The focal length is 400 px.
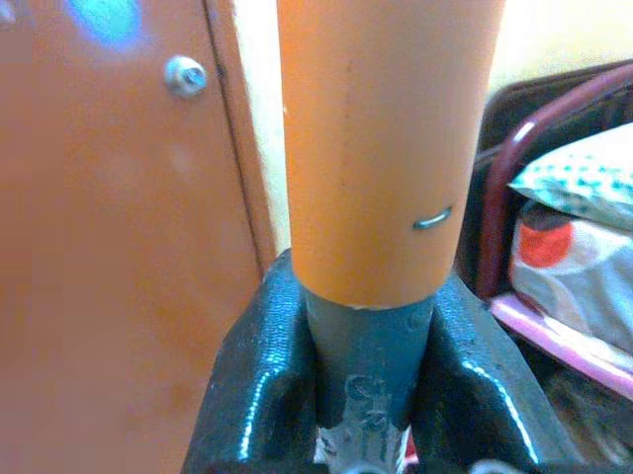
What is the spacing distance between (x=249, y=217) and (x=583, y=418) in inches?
31.67

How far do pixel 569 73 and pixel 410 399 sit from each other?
3.763ft

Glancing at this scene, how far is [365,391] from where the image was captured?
6.6 centimetres

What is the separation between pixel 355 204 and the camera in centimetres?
5.5

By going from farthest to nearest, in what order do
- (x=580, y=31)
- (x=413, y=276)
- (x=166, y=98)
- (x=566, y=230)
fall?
(x=580, y=31)
(x=566, y=230)
(x=166, y=98)
(x=413, y=276)

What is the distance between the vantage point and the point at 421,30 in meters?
0.05

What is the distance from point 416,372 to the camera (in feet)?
0.22

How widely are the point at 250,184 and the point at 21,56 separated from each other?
34.7 centimetres

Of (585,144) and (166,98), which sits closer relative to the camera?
(166,98)

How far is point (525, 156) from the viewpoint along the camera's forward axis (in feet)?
2.59

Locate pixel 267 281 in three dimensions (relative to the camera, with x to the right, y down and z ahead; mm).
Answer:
(-10, 8, 74)

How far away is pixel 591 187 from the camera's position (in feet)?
2.23

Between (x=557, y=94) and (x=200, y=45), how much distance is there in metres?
0.80

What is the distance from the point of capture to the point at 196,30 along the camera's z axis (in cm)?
56.7

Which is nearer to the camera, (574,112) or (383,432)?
(383,432)

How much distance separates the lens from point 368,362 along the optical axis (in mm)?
62

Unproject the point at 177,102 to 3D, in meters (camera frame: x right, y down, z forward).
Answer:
(-0.211, -0.200, 0.587)

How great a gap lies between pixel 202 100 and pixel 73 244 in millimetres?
287

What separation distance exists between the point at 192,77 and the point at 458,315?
0.61 m

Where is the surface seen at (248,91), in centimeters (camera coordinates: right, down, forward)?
(-11.5, -23.5, 63.9)

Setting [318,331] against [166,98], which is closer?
[318,331]

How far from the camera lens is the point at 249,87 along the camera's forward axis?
63.8 centimetres

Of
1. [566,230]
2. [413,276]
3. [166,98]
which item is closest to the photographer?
[413,276]
